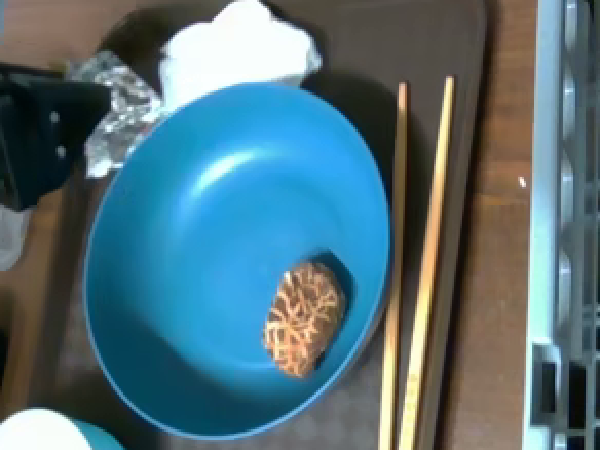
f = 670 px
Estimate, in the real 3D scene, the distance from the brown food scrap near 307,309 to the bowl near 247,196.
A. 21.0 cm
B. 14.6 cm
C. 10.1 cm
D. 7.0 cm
C
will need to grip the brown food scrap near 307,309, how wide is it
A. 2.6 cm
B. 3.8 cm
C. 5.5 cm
B
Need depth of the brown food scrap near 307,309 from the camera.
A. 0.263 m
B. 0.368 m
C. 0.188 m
B
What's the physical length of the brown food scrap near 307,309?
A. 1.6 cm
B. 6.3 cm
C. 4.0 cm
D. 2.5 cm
B
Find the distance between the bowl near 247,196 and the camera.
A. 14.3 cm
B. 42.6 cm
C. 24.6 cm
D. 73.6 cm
B
